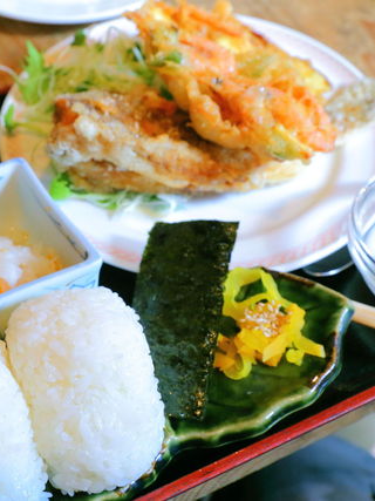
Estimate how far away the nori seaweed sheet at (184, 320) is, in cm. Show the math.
Opposite edges: (203, 220), (167, 414)
Actual size ~ 9.5 cm
Size in pixels = sqrt((203 - 167)**2 + (414 - 220)**2) = 197 px
Focal length ~ 750 px
Depth = focal length * actual size / size in pixels = 750 * 9.5 / 197 = 36.2 cm
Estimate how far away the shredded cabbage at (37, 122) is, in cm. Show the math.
Opposite edges: (113, 34), (113, 213)
Actual size ~ 11.9 cm
Size in pixels = 213 - 34 = 179 px
Depth = focal length * actual size / size in pixels = 750 * 11.9 / 179 = 49.9 cm
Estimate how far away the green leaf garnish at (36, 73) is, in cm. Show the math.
Opposite edges: (39, 51), (27, 104)
Actual size ~ 3.7 cm
Size in pixels = sqrt((39 - 27)**2 + (104 - 51)**2) = 54 px
Depth = focal length * actual size / size in pixels = 750 * 3.7 / 54 = 51.4 cm
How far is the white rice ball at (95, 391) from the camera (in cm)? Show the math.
Opposite edges: (58, 291), (122, 488)
Actual size ~ 8.4 cm
Size in pixels = sqrt((122 - 58)**2 + (488 - 291)**2) = 207 px
Depth = focal length * actual size / size in pixels = 750 * 8.4 / 207 = 30.4 cm
